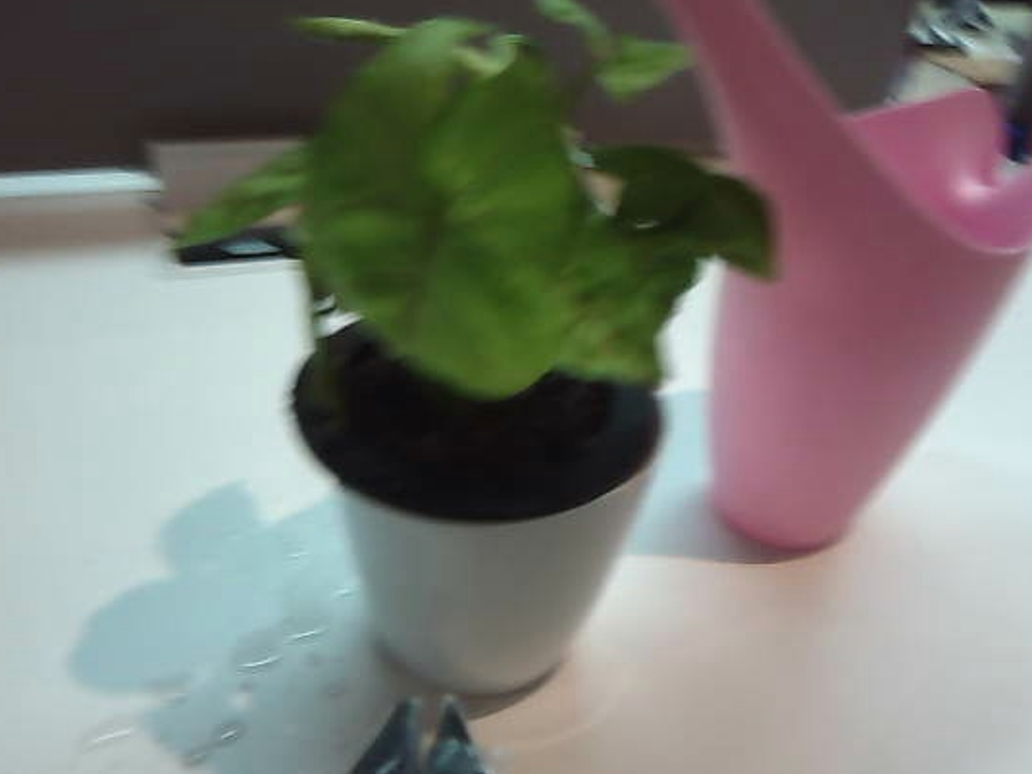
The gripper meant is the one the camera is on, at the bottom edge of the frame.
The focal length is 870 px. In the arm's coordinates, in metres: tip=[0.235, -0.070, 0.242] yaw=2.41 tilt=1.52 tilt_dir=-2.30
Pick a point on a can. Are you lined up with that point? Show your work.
Can: pixel (848, 310)
Where the gripper would land if lowered vertically: below the picture
Offset right in the picture ≈ 0.143 m
Offset up in the picture ≈ 0.252 m
Picture right, in the arm's axes = (cos(yaw), sin(yaw)) = (cos(2.41), sin(2.41)) = (-0.744, 0.668)
Picture up, in the arm's axes = (-sin(yaw), cos(yaw)) = (-0.668, -0.744)
Move = offset right × picture right + offset up × picture up = 0.143 × (-0.744, 0.668) + 0.252 × (-0.668, -0.744) = (-0.275, -0.092) m
Target = tip + move = (0.235, -0.070) + (-0.275, -0.092) = (-0.040, -0.162) m
Length of the move = √((-0.275)² + (-0.092)²) = 0.290 m
Lined up (within 0.02 m)? 0.290 ≥ 0.02, so no
